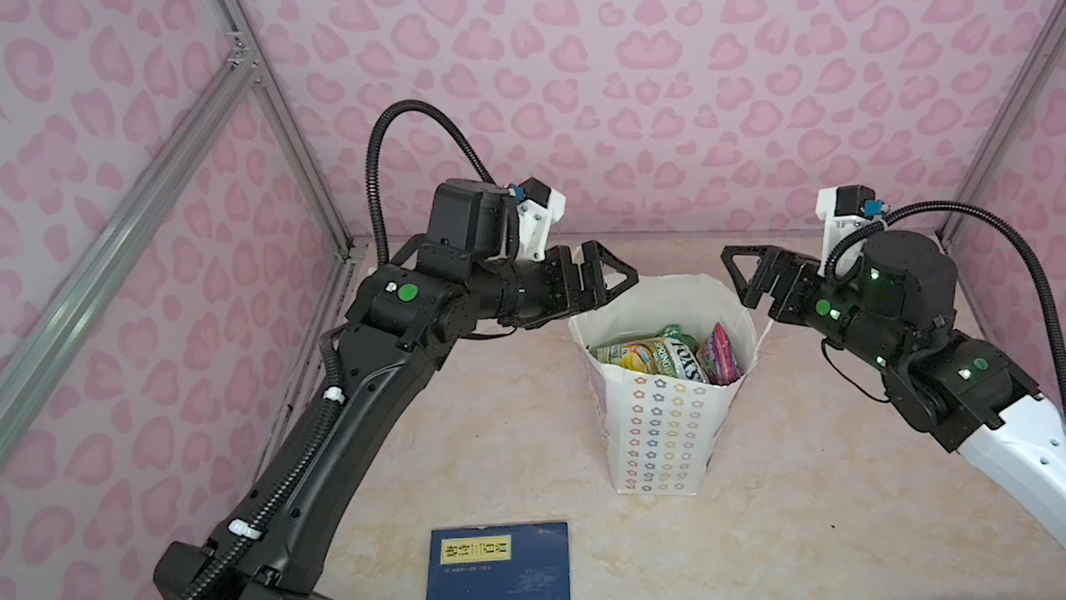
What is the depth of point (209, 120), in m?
0.825
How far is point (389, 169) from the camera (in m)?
1.140
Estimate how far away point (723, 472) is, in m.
0.926
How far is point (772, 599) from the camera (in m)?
0.820
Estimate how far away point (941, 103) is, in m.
1.057
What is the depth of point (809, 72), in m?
1.013
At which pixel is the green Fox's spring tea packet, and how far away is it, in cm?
(676, 352), 84.2 cm
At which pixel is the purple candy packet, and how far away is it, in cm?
(719, 363), 79.5 cm
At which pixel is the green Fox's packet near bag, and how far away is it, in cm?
(659, 353), 84.3 cm
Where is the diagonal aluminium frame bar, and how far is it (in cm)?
(127, 218), 70.2 cm
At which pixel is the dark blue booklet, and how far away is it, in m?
(517, 574), 0.827 m
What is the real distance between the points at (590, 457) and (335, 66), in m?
0.715
